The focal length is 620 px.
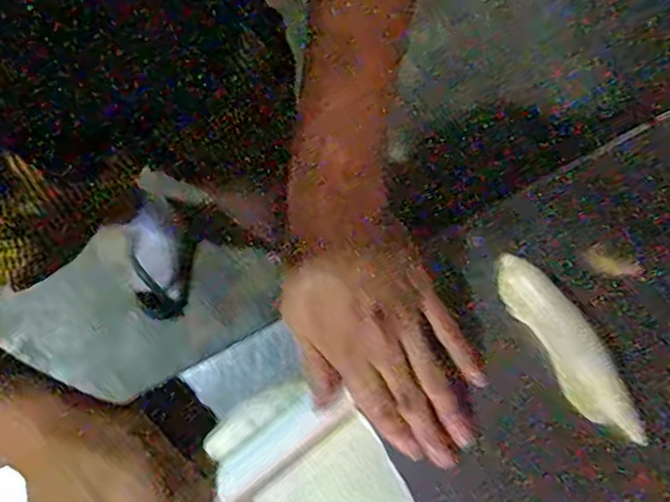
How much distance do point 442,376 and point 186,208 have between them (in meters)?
0.183

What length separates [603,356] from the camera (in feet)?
1.282

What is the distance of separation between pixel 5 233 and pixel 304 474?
0.737ft

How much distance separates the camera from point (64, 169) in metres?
0.341

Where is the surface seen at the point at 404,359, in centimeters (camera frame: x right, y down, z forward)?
(4.1, 6.4, 36.8)

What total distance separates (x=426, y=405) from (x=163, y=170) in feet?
0.685

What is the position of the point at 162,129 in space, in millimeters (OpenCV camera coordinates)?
(-96, -68, 347)

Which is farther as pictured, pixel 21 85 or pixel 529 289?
pixel 529 289

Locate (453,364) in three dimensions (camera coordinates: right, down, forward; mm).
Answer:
(74, 71, 389)

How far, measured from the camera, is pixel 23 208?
336mm

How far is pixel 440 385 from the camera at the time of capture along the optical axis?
0.381 meters

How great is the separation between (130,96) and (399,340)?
0.204m

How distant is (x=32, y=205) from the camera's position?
0.338 m

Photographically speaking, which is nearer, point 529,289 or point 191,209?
point 191,209

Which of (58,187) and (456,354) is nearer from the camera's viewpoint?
(58,187)

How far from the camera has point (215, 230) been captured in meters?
0.363

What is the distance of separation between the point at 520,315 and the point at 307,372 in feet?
0.478

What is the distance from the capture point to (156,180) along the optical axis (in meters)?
0.354

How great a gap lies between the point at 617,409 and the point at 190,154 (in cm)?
30.3

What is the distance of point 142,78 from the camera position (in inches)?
13.24

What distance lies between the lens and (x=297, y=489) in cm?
38.9
